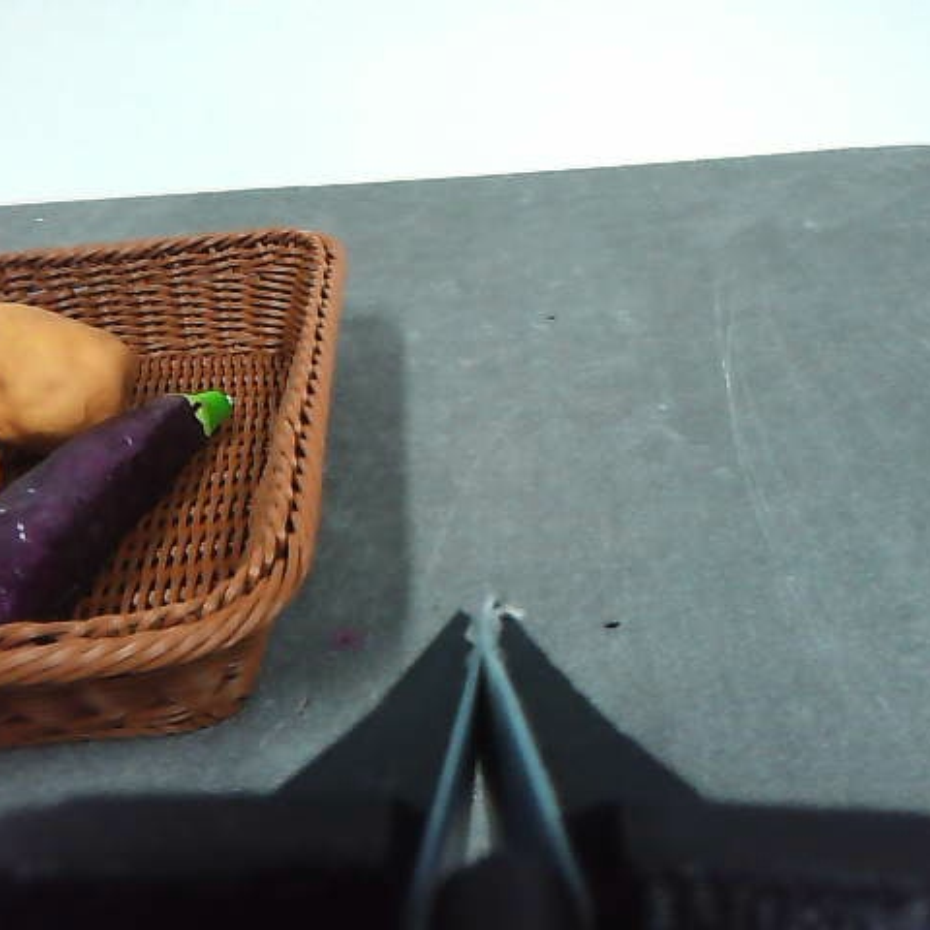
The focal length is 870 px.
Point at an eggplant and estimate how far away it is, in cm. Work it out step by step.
Position in the image: (26, 557)
Edges: (18, 479), (110, 553)
Size in the image = √((110 − 18)² + (553 − 479)²) = 118 px
True size ≈ 3.8 cm
Distance = focal length × true size / size in the image = 870 × 3.8 / 118 = 28.0 cm
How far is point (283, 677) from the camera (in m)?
0.281
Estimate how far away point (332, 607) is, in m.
0.307
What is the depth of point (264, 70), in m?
0.662
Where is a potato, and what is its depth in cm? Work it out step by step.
Position in the image: (35, 376)
Edges: (9, 443), (53, 313)
Size in the image = √((53 − 9)² + (443 − 313)²) = 137 px
True size ≈ 5.4 cm
Distance = focal length × true size / size in the image = 870 × 5.4 / 137 = 34.3 cm
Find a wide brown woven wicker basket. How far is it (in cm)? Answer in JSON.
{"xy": [233, 310], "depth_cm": 45.0}
